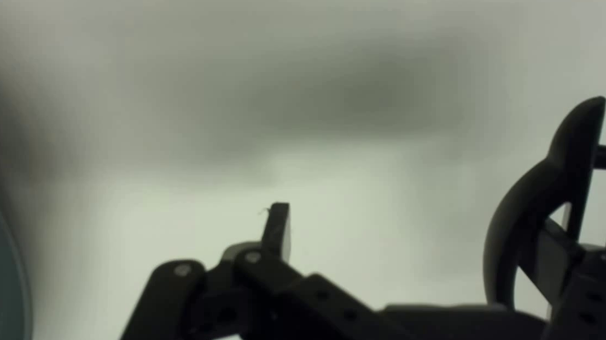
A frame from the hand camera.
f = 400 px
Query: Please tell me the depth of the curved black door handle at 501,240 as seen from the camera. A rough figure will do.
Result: Approximately 14 centimetres
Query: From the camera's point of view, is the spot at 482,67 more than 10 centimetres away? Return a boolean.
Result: True
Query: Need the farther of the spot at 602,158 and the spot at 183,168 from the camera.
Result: The spot at 183,168
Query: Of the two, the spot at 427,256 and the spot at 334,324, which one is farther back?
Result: The spot at 427,256
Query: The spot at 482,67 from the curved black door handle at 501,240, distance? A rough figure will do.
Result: Approximately 9 centimetres
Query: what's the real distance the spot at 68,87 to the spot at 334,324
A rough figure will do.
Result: Approximately 15 centimetres
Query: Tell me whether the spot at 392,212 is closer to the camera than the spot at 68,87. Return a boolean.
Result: False
